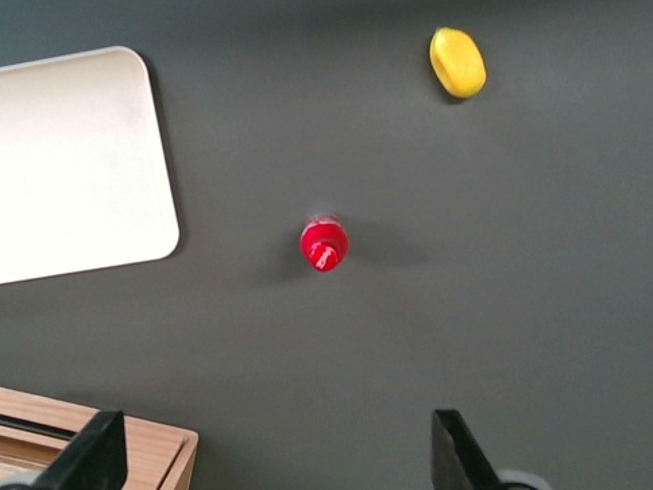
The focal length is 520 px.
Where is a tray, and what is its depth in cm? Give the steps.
Pixel: (19, 172)
Edge pixels: (0, 67), (38, 277)
Apparent size = sqrt((38 - 0)**2 + (277 - 67)**2) = 213 px
Physical size ~ 26.6 cm
Distance = focal length * physical size / apparent size = 520 * 26.6 / 213 = 64.9 cm
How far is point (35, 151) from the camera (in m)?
0.651
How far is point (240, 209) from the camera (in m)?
0.660
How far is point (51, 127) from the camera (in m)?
0.647
